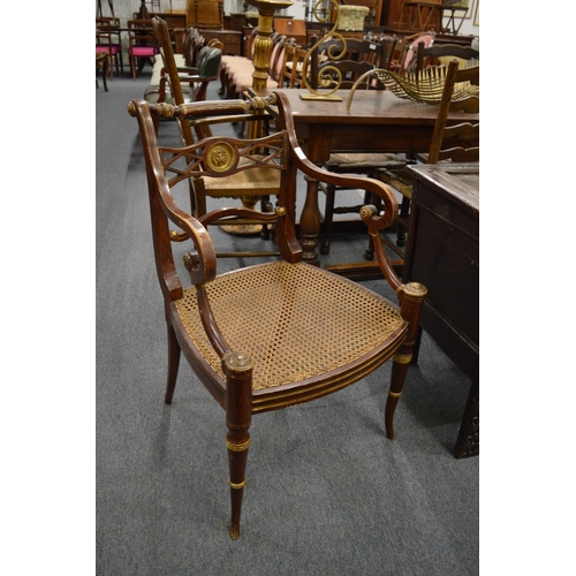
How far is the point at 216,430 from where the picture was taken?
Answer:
~2.22 m
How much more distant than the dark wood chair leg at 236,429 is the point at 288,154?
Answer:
~0.40 m
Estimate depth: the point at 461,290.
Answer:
~2.08 m
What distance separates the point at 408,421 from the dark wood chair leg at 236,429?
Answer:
~0.76 m
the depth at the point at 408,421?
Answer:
~2.29 m
